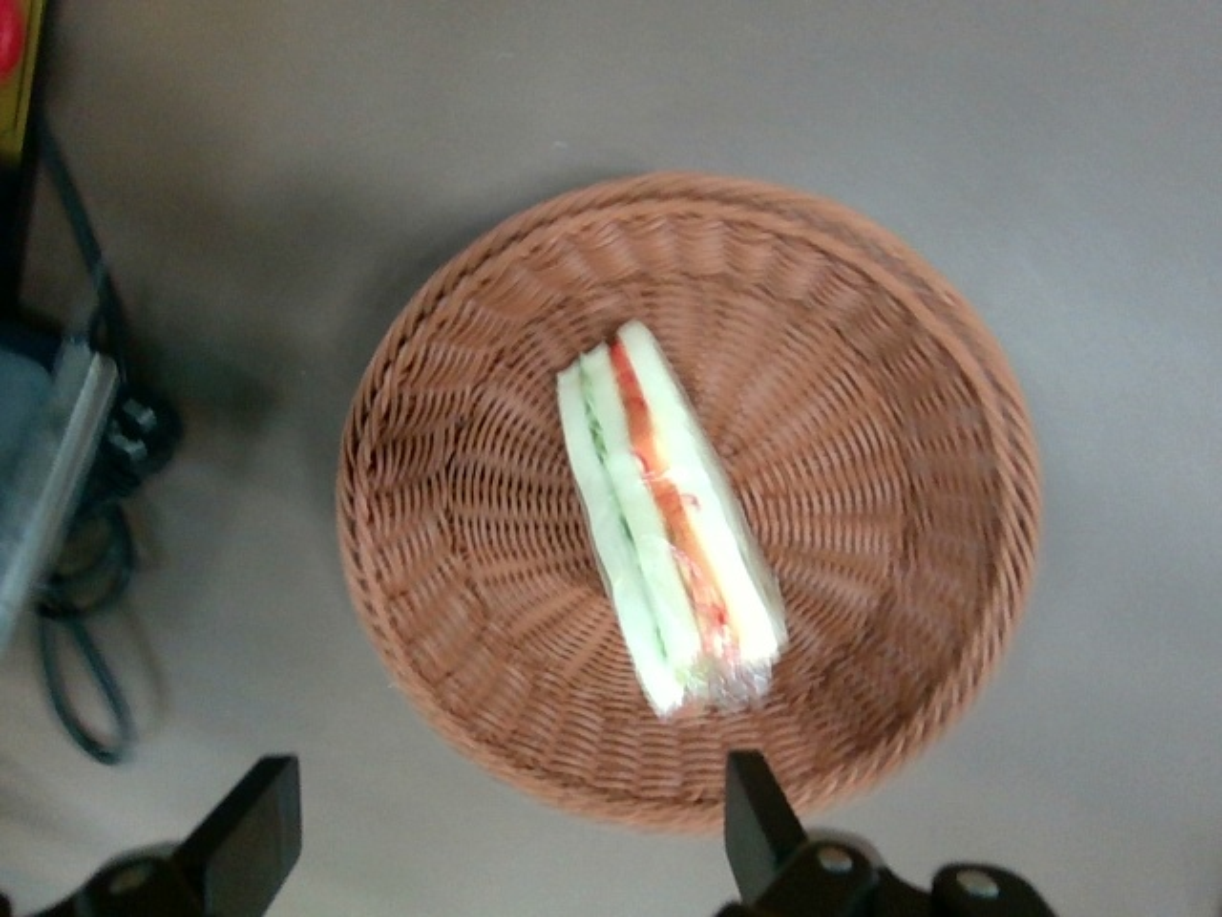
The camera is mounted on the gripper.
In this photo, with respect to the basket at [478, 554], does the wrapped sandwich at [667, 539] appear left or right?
right
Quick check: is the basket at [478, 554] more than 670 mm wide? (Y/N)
N.
